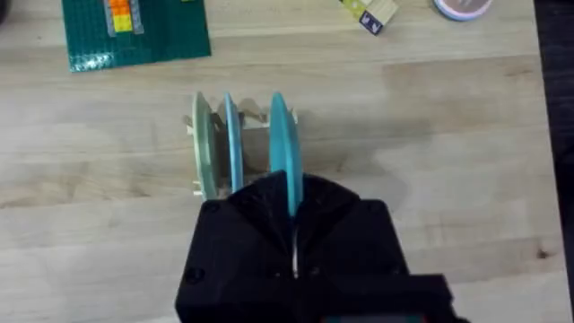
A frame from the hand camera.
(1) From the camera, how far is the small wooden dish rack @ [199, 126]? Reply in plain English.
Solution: The small wooden dish rack @ [199, 126] has a depth from the camera of 27.2 cm.
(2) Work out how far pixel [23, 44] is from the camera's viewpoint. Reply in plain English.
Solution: From the lens, pixel [23, 44] is about 37.6 cm away.
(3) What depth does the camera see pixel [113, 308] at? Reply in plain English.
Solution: Pixel [113, 308] lies at roughly 36.8 cm from the camera.
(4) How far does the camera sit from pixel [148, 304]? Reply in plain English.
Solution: In this image, the depth of pixel [148, 304] is roughly 37.1 cm.
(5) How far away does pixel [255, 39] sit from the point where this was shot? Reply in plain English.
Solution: Pixel [255, 39] lies at roughly 39.9 cm from the camera.
